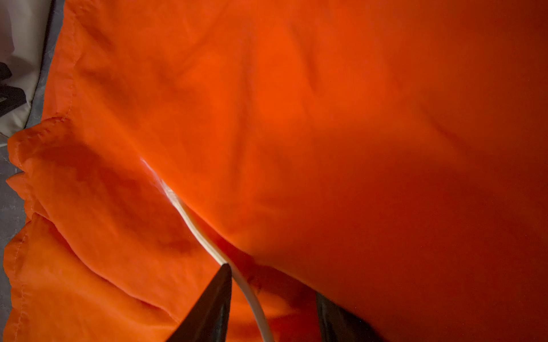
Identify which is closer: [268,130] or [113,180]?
[268,130]

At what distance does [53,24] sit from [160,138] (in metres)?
0.216

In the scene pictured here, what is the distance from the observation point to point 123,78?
5.41 inches

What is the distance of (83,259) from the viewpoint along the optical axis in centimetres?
12.8

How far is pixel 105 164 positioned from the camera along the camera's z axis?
13.8cm

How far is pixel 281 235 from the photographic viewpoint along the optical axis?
4.09 inches

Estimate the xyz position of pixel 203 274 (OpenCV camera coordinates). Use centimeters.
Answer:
(-4.1, 6.2, 11.8)

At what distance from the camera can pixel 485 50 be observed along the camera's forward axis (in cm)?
7.6

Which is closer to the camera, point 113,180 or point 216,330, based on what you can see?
point 216,330

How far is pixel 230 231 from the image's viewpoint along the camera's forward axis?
11.1cm

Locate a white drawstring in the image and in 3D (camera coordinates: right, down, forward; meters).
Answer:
[193,225], at (-0.048, 0.034, 0.118)

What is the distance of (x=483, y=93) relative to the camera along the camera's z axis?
0.078 metres

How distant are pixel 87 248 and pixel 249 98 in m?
0.142

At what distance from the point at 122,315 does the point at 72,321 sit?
0.205 ft

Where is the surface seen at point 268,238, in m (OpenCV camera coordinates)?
(-0.001, 0.037, 0.105)

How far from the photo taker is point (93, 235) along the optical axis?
0.127m

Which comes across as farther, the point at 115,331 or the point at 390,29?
the point at 115,331

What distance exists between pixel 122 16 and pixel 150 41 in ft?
0.113
